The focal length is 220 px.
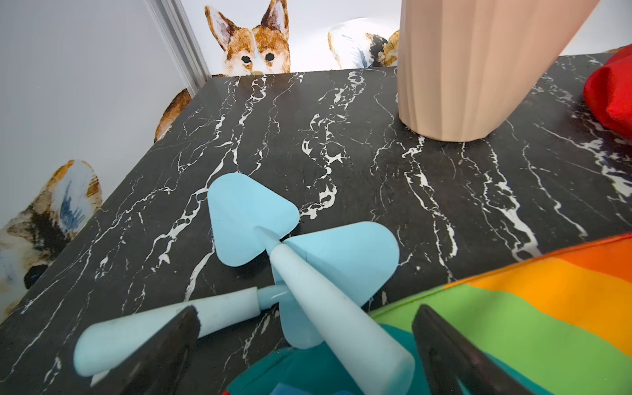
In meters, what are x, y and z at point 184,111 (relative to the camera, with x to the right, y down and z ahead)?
(-0.198, -0.120, 0.348)

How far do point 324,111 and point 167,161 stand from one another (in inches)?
8.27

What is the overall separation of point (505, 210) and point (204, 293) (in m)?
0.25

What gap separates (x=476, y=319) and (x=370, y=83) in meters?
0.30

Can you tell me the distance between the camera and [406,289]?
15.2 cm

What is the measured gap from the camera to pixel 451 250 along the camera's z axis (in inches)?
6.51

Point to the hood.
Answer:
(612, 92)

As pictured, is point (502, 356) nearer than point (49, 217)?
Yes

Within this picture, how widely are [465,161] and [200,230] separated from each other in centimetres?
26.2

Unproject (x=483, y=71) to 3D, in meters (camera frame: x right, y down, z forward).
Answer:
(0.132, -0.087, 0.168)

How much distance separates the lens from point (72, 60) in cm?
26.3

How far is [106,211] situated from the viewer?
9.11 inches

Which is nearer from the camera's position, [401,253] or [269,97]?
[401,253]

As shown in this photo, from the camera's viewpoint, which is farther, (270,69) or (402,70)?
(270,69)

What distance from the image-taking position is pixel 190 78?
0.43 metres

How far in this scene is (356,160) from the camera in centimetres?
23.7

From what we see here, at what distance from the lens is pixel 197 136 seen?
0.30 metres

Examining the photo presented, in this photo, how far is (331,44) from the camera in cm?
38.0
